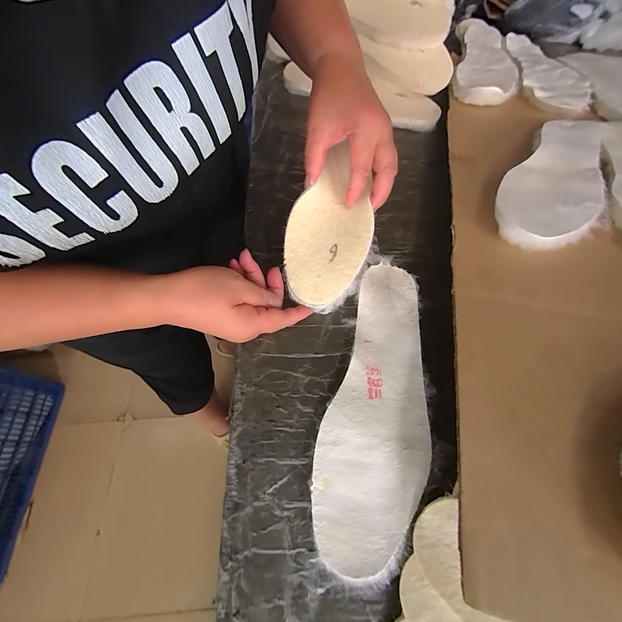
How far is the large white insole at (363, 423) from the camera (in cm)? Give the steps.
Endpoints: (414, 280), (340, 576)
True size: about 28.6 cm
Apparent size = sqrt((414 - 340)^2 + (576 - 280)^2) = 305 px
Focal length: about 280 px
Depth = focal length * true size / apparent size = 280 * 28.6 / 305 = 26.3 cm
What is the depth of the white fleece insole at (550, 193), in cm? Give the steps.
Endpoints: (550, 121), (550, 249)
True size: about 14.9 cm
Apparent size = 249 - 121 = 128 px
Depth = focal length * true size / apparent size = 280 * 14.9 / 128 = 32.6 cm
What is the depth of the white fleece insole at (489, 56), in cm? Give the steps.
Endpoints: (481, 19), (481, 106)
True size: about 15.2 cm
Apparent size = 106 - 19 = 87 px
Depth = focal length * true size / apparent size = 280 * 15.2 / 87 = 48.9 cm
